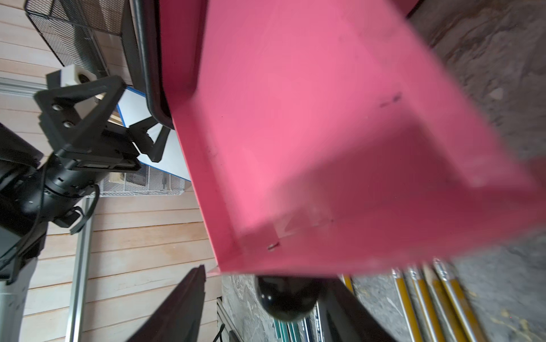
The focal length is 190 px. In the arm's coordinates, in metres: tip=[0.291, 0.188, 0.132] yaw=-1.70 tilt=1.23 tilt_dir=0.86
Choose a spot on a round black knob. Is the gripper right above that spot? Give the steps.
Round black knob: pixel (285, 298)
Spot straight below the gripper: (414, 247)
Offset right in the image ≈ 0.016 m, after correcting for the viewing angle (in raw pixels, the point is left of the landing spot)
Offset up in the image ≈ -0.002 m
Image right, in the arm's axes = (cos(yaw), sin(yaw)) = (cos(-1.70), sin(-1.70)) = (-0.129, -0.992)
Image up, in the arm's axes = (-sin(yaw), cos(yaw)) = (0.992, -0.129)
Move = offset right × image right + offset up × image up = 0.016 × (-0.129, -0.992) + (-0.002) × (0.992, -0.129) = (-0.004, -0.016) m
Goal = tip + move = (0.291, 0.188) + (-0.004, -0.016) = (0.287, 0.172) m
Distance to move = √((-0.004)² + (-0.016)²) = 0.016 m
Lined up (within 0.02 m)? 0.016 < 0.02, so yes
